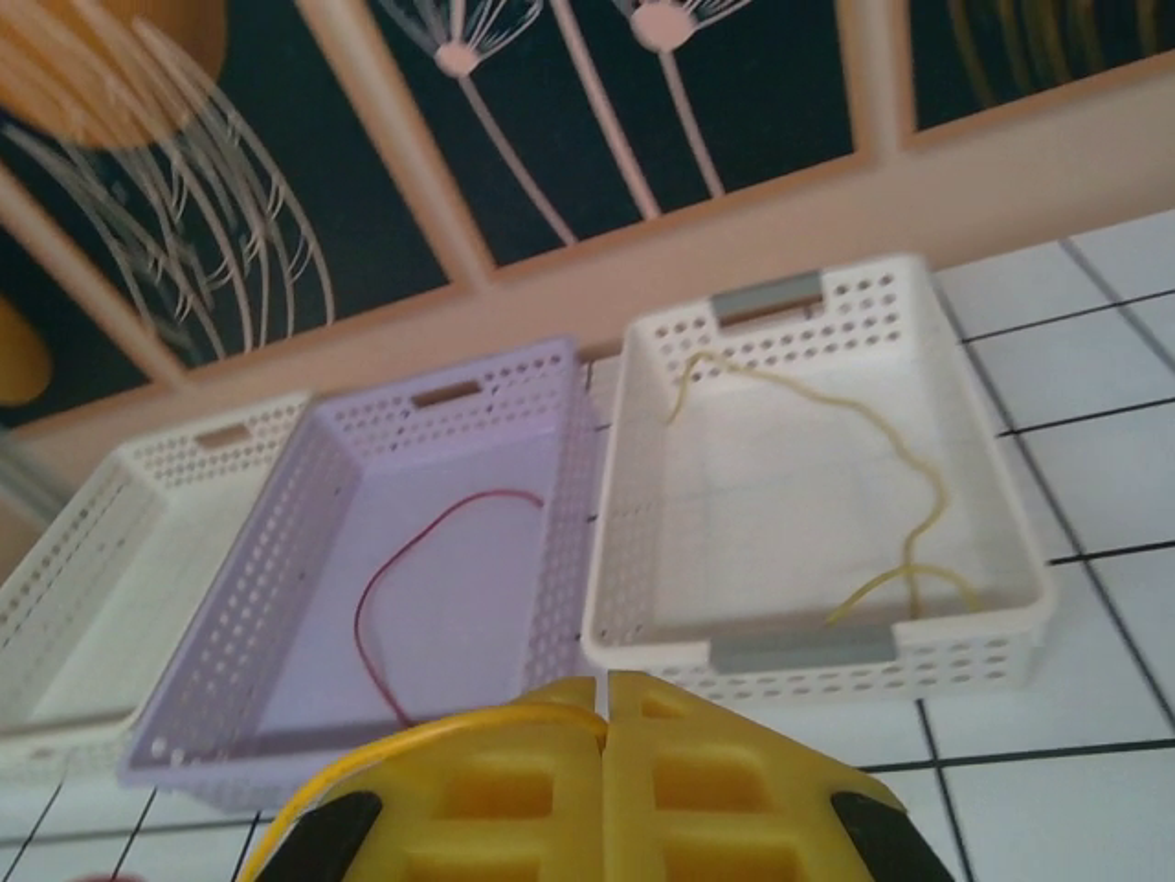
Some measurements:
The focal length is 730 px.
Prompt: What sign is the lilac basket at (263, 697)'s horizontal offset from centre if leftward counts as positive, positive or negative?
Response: Positive.

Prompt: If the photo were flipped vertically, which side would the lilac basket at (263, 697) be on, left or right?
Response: Left.

